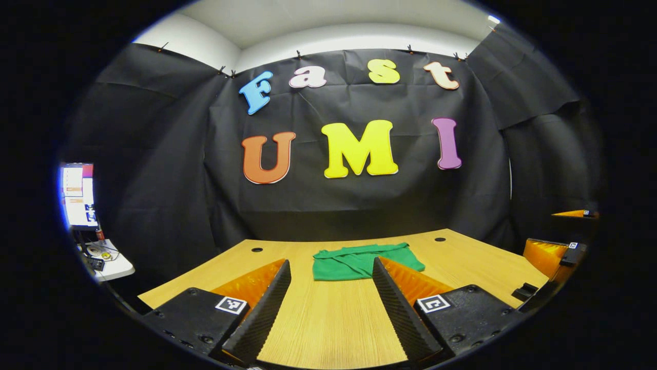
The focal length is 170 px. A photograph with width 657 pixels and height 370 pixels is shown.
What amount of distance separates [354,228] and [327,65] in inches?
41.64

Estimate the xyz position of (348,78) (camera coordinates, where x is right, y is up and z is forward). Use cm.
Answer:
(11.9, 69.0, 72.0)

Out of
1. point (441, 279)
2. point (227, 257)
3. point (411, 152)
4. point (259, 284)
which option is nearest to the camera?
point (259, 284)

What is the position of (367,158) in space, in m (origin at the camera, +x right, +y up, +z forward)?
(0.186, 0.155, 0.729)

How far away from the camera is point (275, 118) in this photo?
0.748m

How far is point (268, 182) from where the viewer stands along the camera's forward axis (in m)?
0.756

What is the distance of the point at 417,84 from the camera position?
2.203 feet

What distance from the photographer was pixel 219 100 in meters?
0.683

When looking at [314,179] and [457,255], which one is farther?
[314,179]

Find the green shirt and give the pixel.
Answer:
[362, 261]

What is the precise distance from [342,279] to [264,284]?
396 millimetres

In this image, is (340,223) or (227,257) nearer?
(227,257)

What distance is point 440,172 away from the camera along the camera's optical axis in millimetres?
708

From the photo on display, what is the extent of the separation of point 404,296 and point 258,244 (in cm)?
73.6

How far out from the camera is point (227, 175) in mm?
734

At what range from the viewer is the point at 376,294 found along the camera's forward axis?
0.319 meters

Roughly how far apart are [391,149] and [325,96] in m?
0.448

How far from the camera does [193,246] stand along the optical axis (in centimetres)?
58.9

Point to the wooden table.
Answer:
(328, 318)

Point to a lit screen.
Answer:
(78, 195)
